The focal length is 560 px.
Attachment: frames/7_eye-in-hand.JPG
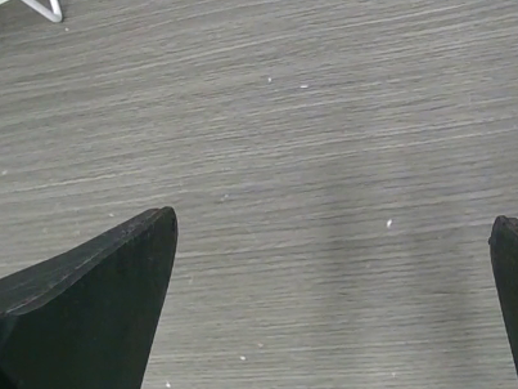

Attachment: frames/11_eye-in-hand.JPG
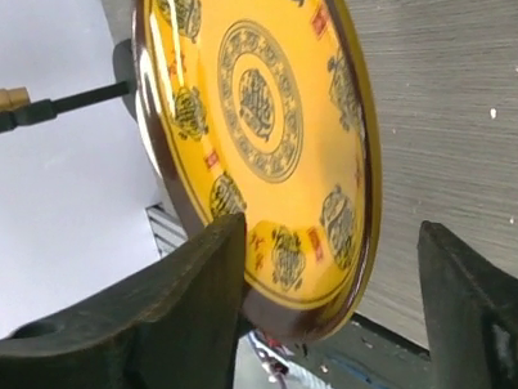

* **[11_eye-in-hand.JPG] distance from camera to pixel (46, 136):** 0.804 meters
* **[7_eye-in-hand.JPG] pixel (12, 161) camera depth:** 0.379 meters
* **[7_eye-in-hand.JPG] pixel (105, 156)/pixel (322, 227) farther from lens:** pixel (105, 156)
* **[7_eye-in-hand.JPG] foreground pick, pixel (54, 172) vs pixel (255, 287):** pixel (255, 287)
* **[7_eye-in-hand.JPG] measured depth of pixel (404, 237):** 0.274 meters
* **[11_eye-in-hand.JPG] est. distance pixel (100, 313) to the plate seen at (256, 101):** 0.115 meters
